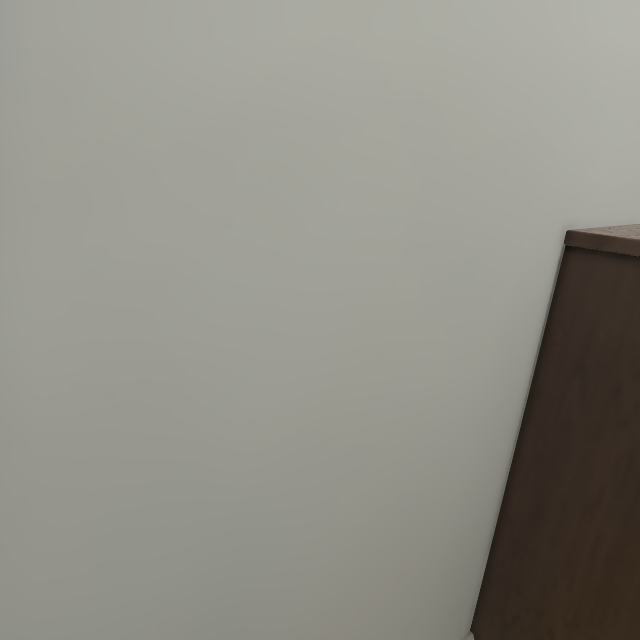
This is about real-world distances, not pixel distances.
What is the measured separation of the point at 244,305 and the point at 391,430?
10.23 inches

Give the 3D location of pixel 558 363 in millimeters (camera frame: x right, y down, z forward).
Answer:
(382, 70, 689)

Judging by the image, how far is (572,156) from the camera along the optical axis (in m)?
0.581

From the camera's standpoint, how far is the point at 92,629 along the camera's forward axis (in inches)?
11.94

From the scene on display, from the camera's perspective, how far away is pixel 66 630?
29.0cm

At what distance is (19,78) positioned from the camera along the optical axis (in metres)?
0.193

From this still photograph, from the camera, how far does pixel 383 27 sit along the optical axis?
316 millimetres

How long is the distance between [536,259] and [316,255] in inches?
15.94

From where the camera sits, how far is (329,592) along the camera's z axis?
1.636 feet

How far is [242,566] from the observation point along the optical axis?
38.7 centimetres

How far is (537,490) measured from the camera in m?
0.752

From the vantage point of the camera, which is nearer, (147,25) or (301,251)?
(147,25)

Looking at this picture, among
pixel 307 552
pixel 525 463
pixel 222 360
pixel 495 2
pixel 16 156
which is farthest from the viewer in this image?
pixel 525 463

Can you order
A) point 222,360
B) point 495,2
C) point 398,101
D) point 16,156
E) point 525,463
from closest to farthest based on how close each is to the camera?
point 16,156 → point 222,360 → point 398,101 → point 495,2 → point 525,463

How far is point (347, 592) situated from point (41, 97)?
0.569 meters

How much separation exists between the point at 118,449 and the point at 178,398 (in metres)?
0.048

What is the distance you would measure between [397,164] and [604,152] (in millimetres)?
473

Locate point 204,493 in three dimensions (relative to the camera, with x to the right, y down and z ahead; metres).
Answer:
(-0.090, 0.135, 0.334)

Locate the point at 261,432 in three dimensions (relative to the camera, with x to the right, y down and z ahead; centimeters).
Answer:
(-4.8, 9.3, 35.4)

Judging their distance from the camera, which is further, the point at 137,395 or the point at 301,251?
the point at 301,251

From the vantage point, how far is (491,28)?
39.5 cm

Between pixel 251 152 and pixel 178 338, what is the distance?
0.129 metres

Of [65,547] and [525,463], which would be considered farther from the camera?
[525,463]
